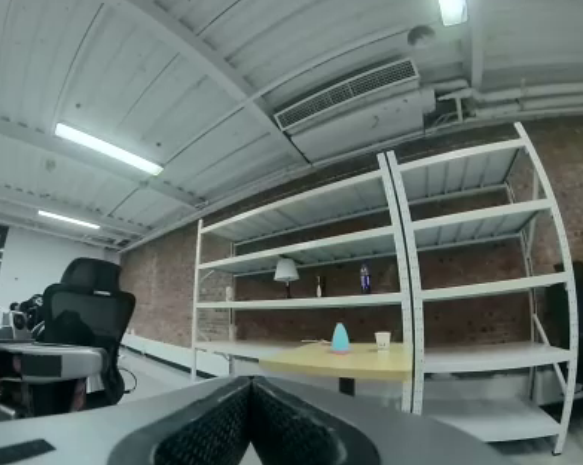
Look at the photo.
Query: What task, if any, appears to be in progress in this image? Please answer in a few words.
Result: No clear task is evident.
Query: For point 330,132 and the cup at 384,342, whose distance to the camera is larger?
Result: point 330,132
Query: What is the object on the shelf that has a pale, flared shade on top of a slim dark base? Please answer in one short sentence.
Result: It is a small table lamp.
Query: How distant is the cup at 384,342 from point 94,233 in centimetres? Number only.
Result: 597
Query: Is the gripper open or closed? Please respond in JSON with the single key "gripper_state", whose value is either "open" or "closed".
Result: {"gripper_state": "closed"}
